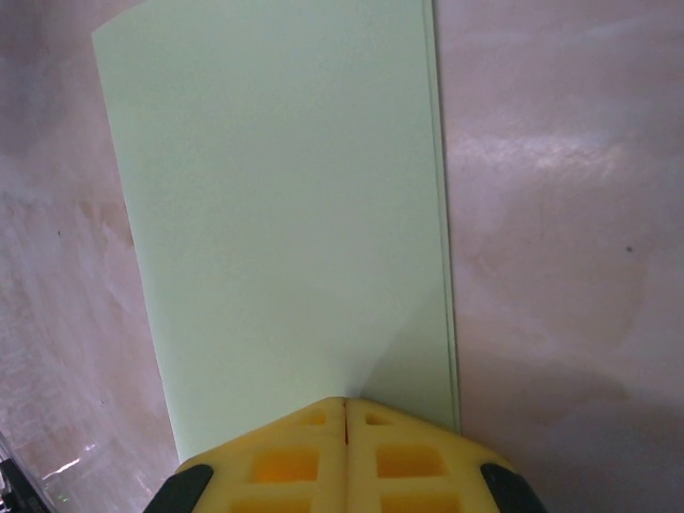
[request] I'd like to know how much farther the surface at (x=200, y=58) is than the surface at (x=615, y=455) from where the camera is.
[reply] Roughly 3.4 cm
[request] Compared with the surface at (x=374, y=164), is the surface at (x=183, y=283) closer to the camera?
[reply] No
[request] What distance is the surface at (x=102, y=417) from the camera at?
[reply] Roughly 20.8 cm
[request] Find the depth of the surface at (x=93, y=395).
[reply] Roughly 20.8 cm
[request] Distance from the surface at (x=451, y=81) to the surface at (x=615, y=455)?
[reply] Roughly 6.0 cm
[request] How far from the camera would you say the surface at (x=451, y=81) is?
[reply] Roughly 6.2 cm
[request] What's the spatial distance between the surface at (x=102, y=417) and the surface at (x=374, y=164)?
[reply] Roughly 20.7 cm
